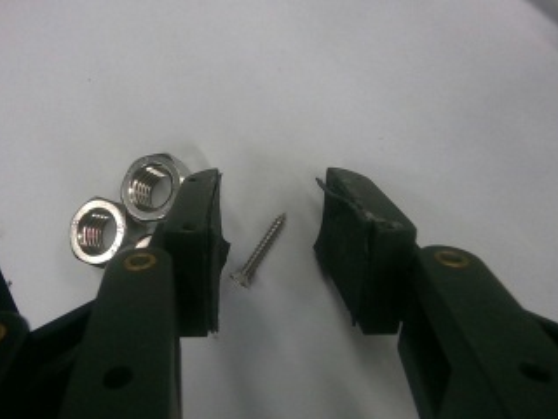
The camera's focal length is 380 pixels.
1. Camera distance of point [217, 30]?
roughly 12.8cm
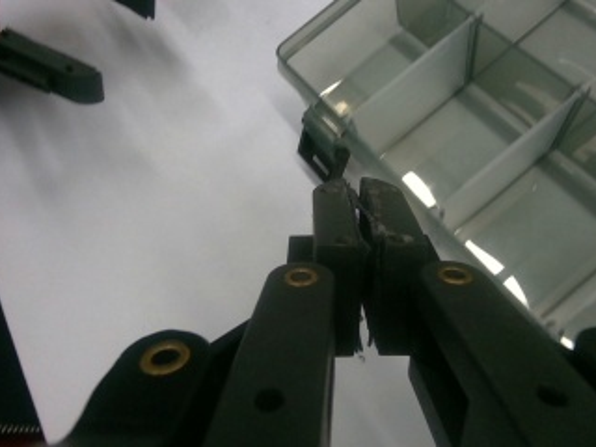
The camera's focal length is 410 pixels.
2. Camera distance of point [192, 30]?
roughly 25.1cm
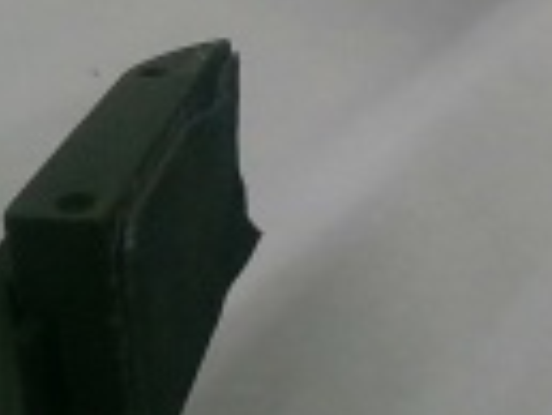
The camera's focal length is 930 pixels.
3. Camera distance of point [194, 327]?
roughly 8.6cm
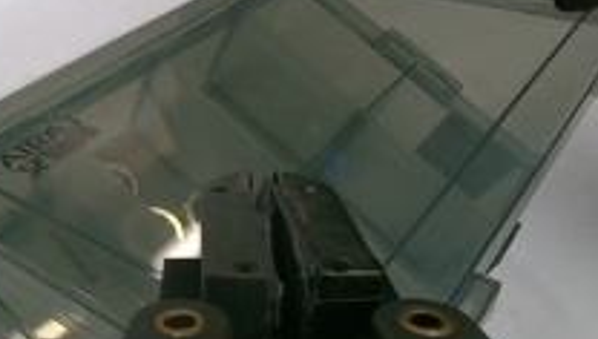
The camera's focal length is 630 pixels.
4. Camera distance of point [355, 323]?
roughly 8.0cm
